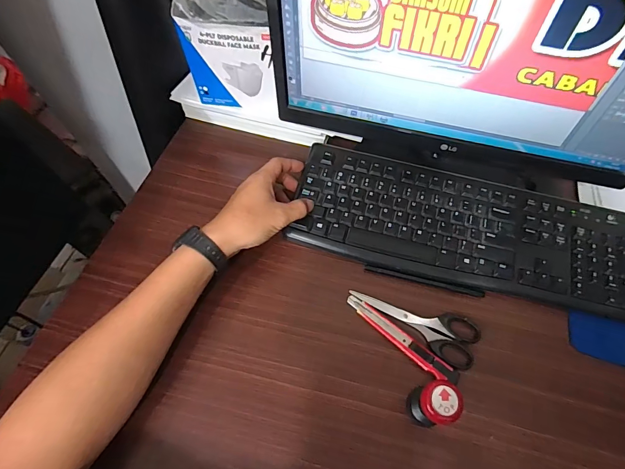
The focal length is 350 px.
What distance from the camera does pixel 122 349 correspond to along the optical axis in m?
0.323

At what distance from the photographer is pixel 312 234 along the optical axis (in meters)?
0.446

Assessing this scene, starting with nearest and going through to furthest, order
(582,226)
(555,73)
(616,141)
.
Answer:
(555,73), (616,141), (582,226)

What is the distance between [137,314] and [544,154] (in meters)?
0.467

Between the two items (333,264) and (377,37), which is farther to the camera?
(333,264)

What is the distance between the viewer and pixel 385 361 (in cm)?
37.7

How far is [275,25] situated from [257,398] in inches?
15.03

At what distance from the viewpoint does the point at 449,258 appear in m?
0.416

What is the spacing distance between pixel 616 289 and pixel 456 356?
217 millimetres

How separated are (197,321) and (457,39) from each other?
0.396 m

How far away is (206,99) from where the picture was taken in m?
0.515

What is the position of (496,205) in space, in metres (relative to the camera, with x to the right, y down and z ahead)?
(0.245, -0.039, 0.442)

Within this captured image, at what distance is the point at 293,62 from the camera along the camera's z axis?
0.395 m

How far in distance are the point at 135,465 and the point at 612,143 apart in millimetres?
573

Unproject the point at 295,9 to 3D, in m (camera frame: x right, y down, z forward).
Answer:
(-0.015, -0.220, 0.346)

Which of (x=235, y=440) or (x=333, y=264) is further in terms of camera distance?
(x=333, y=264)

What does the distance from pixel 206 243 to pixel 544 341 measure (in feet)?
1.295

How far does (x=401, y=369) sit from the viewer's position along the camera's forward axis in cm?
37.1

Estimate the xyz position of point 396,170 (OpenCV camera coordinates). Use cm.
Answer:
(11.7, -8.7, 47.0)

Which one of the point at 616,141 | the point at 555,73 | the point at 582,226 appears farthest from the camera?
the point at 582,226

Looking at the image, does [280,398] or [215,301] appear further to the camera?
[215,301]

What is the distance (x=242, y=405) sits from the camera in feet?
1.181

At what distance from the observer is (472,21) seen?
0.305 m
